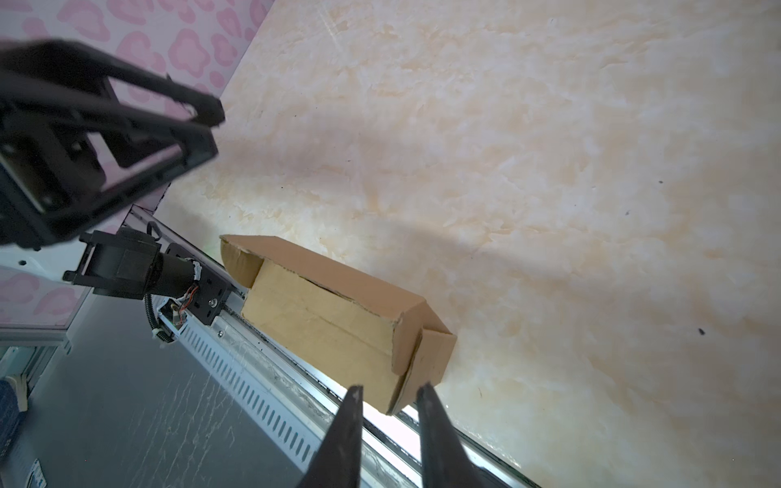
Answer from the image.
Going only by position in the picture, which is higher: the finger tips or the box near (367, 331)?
The box near (367, 331).
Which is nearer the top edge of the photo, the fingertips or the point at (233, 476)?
The fingertips.
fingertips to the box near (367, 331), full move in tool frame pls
15 mm left, then 43 mm down, then 78 mm forward.
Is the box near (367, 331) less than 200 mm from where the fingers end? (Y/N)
Y.
